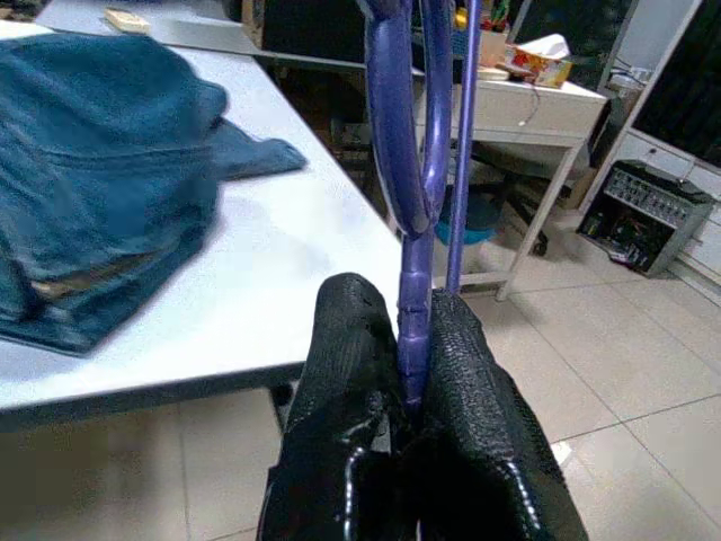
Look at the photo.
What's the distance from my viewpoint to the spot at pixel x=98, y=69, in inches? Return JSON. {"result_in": 10.2}
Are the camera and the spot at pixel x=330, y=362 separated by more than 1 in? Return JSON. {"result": true}
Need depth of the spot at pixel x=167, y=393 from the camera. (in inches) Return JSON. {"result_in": 9.0}
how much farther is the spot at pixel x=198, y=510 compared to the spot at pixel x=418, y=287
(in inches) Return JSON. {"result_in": 31.5}
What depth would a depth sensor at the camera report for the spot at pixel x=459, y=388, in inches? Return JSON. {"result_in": 2.5}
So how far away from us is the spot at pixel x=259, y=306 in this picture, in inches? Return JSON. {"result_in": 11.1}
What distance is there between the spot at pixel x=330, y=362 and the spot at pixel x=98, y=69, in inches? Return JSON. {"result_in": 10.7}
